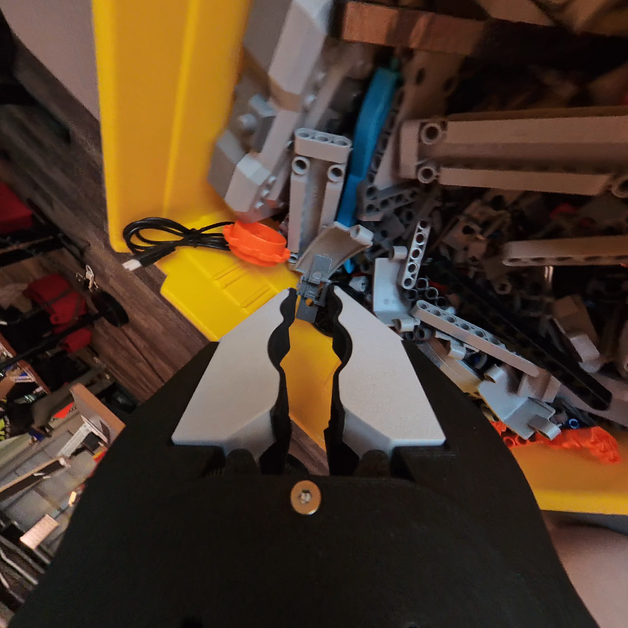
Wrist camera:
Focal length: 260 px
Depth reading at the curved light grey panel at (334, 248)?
About 0.15 metres.
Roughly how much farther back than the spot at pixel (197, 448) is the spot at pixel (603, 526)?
About 0.15 metres.
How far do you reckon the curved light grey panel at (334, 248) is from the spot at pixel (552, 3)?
About 0.11 metres.
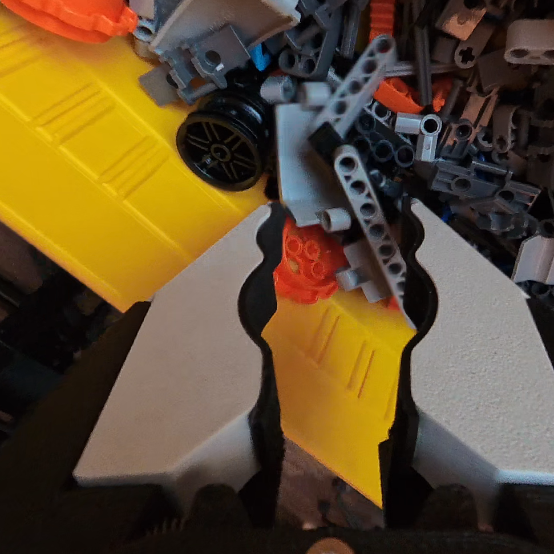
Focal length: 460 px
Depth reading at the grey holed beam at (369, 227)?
About 0.15 metres.
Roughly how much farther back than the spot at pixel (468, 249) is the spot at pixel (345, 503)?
About 2.49 metres.
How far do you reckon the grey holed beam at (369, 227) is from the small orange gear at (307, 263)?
About 0.03 metres.
